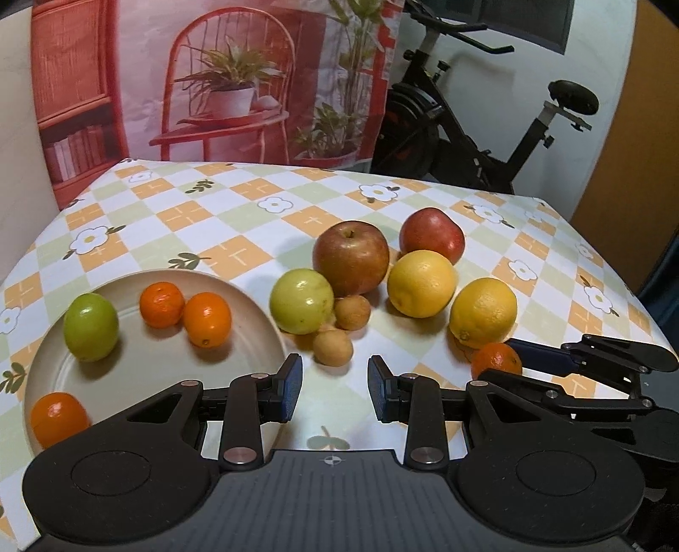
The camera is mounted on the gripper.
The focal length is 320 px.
### From the camera's viewpoint, should the small orange near 206,311 be moved left or right to close the sideways gap to the small brown kiwi-like fruit near 352,311?
right

### A hand reaching in from which edge of the photo is more likely to knock the small orange near 206,311, right or left?
left

### If the image were rotated 180 degrees, which side would the beige plate near 147,361 be on, right or left?
right

